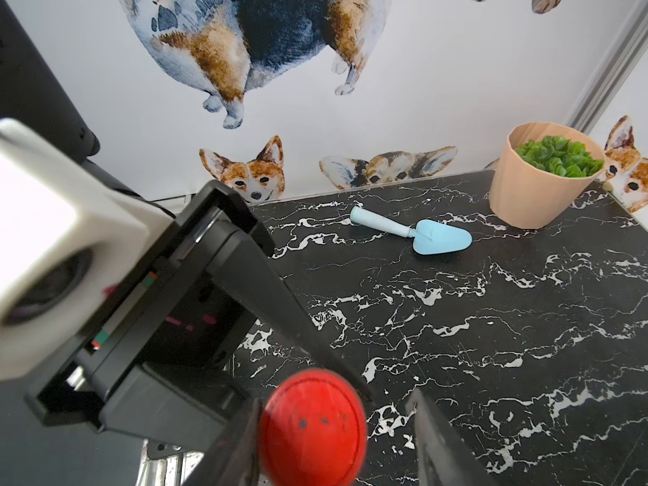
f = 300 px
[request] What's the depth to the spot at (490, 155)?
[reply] 62.3 centimeters
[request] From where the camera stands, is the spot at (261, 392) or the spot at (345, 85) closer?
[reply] The spot at (261, 392)
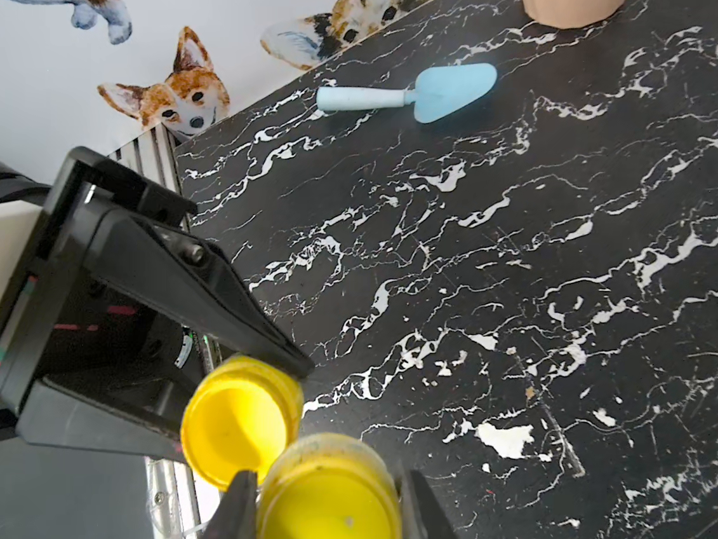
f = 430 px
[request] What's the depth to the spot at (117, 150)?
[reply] 59.2 centimeters
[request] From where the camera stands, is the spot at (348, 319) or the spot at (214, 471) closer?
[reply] The spot at (214, 471)
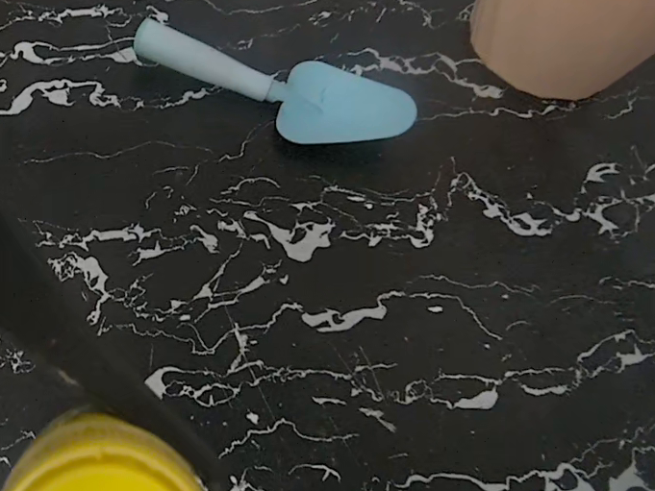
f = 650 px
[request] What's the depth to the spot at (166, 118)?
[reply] 44.9 centimeters
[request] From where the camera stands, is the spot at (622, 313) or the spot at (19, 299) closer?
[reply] The spot at (19, 299)
